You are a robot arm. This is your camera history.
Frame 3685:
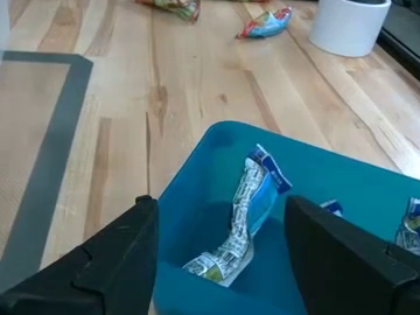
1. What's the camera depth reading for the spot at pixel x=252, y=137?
Roughly 0.254m
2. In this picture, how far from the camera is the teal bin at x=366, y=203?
Roughly 0.253m
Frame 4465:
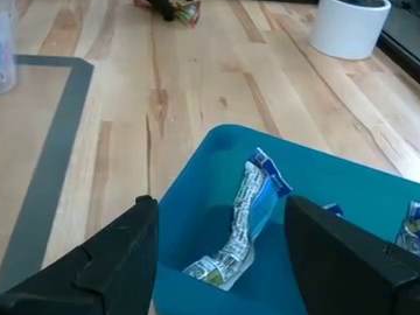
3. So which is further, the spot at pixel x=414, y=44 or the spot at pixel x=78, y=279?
The spot at pixel x=414, y=44
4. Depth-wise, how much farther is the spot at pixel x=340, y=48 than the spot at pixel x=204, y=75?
Roughly 0.082m
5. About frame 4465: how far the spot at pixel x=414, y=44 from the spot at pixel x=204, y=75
Roughly 3.234m
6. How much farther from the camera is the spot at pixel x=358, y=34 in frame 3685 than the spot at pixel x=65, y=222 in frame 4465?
0.264m
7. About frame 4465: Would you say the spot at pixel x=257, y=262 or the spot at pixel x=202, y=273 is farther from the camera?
The spot at pixel x=257, y=262
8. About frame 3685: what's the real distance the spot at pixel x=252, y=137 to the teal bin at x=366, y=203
Roughly 0.085m
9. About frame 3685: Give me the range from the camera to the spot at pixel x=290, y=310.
Roughly 0.233m
